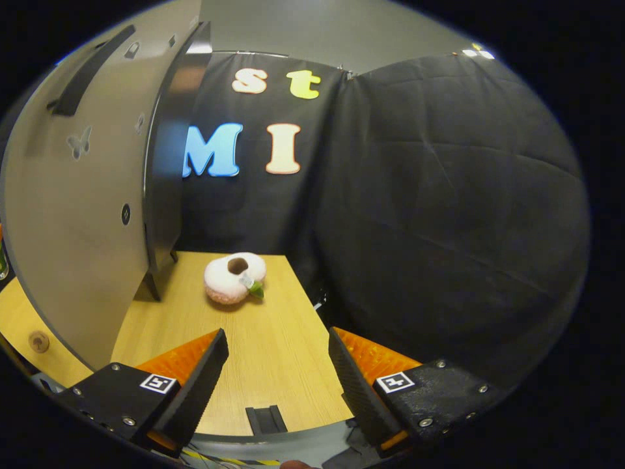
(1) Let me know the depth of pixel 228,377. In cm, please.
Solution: 26.3 centimetres
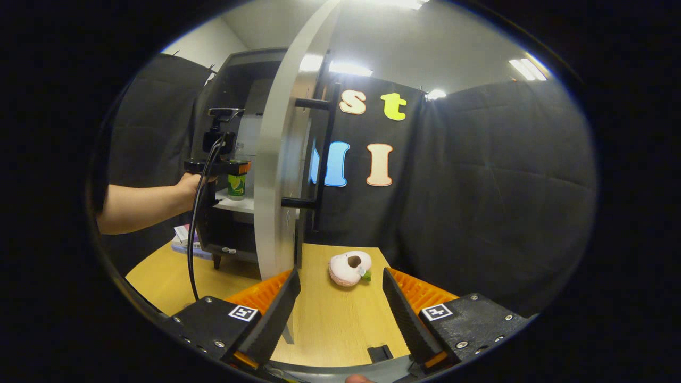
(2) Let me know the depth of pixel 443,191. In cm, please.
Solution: 82.0 centimetres
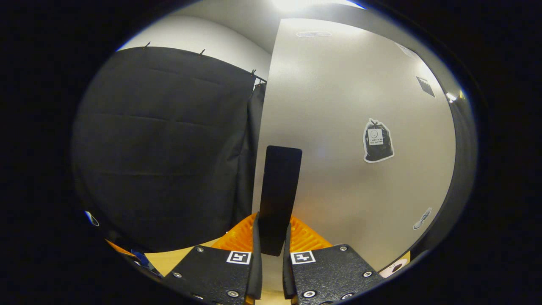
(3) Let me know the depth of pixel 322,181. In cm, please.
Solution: 13.7 centimetres
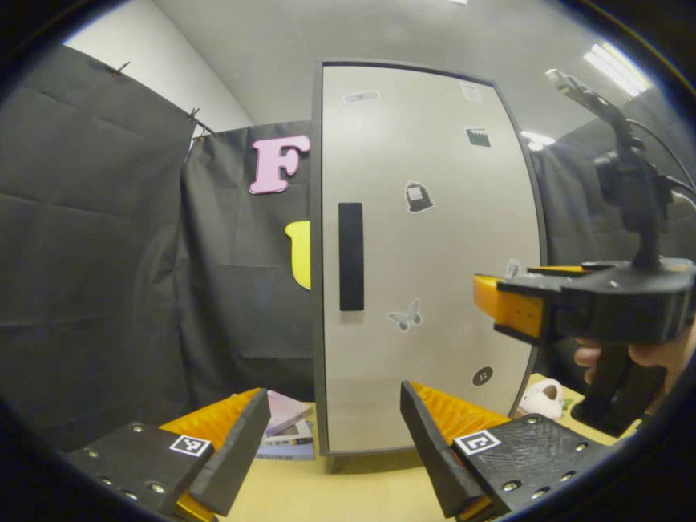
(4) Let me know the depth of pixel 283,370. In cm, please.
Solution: 83.6 centimetres
